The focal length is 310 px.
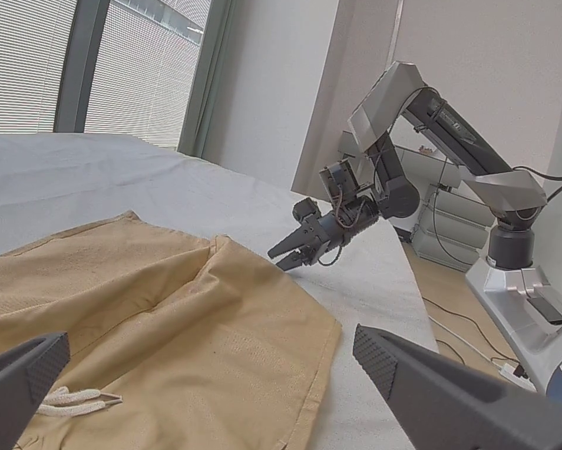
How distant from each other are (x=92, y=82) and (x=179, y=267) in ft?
4.383

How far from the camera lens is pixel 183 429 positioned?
0.726 feet

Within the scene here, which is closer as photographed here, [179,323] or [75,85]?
[179,323]

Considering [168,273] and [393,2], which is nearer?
[168,273]

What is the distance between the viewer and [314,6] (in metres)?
1.852

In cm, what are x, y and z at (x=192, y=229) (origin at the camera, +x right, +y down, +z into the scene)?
(-17.7, 1.1, 60.1)

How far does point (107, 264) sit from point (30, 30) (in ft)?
4.216

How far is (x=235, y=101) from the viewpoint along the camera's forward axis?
6.930 ft

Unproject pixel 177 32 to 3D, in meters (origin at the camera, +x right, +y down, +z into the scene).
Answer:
(-0.646, -1.292, 1.704)

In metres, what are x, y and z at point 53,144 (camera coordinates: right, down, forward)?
(-0.822, -0.282, 0.885)

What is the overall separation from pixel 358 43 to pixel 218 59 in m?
1.367

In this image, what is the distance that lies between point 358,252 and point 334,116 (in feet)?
7.130

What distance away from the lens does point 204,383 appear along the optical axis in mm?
278

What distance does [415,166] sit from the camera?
257.2cm

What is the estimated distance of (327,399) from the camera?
0.316 metres

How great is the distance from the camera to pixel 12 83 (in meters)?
0.867

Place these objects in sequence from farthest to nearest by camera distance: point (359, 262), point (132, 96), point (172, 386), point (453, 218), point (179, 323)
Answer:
1. point (453, 218)
2. point (132, 96)
3. point (359, 262)
4. point (179, 323)
5. point (172, 386)

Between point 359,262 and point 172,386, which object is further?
point 359,262

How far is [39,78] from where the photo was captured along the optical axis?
991mm

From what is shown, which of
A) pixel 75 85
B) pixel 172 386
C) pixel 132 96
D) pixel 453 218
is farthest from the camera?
pixel 453 218

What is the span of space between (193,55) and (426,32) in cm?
209.8

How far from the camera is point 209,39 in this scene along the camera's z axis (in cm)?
186.0

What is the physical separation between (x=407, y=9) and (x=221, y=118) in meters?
2.022
